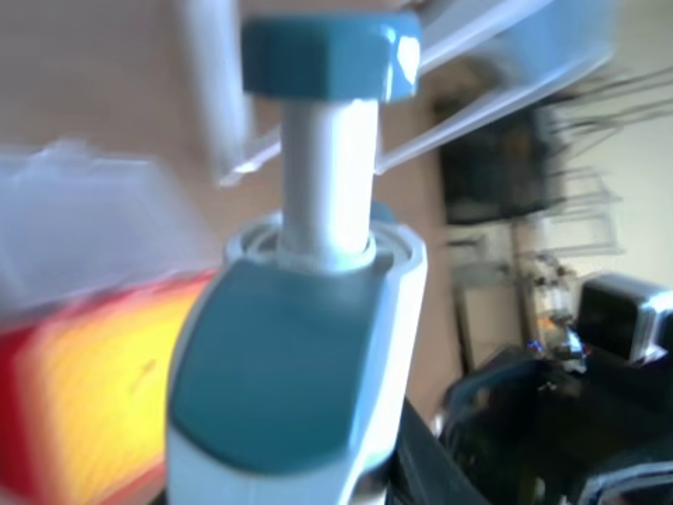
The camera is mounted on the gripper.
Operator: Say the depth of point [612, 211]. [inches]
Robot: I'd estimate 93.9 inches.
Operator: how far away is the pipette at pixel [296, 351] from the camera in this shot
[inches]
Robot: I'd estimate 2.5 inches.
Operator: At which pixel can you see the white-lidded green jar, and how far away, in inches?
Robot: I'd need a view that shows the white-lidded green jar, and this one doesn't.
